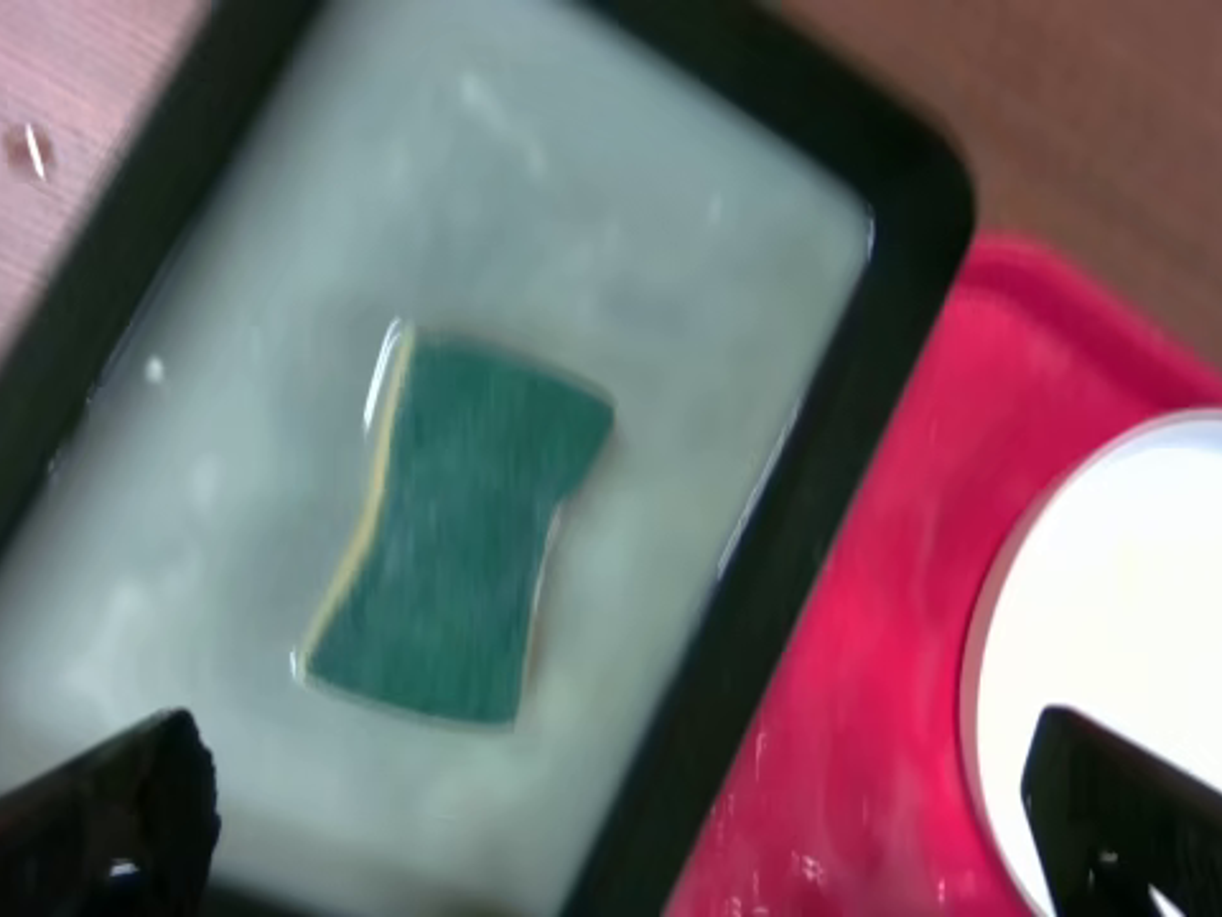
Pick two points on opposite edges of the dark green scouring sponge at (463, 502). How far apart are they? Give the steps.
Real size: about 8.9 cm
Opposite edges: (396, 707), (513, 354)
Size in the image = sqrt((513 - 396)^2 + (707 - 354)^2) = 372 px
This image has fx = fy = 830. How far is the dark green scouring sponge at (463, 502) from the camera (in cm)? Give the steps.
Depth = focal length * real size / size in the image = 830 * 8.9 / 372 = 19.9 cm
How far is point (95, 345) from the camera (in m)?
0.193
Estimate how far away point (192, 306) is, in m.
0.208
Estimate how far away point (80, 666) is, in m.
0.202
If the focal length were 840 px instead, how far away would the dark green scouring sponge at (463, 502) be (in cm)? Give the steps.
Depth = focal length * real size / size in the image = 840 * 8.9 / 372 = 20.1 cm
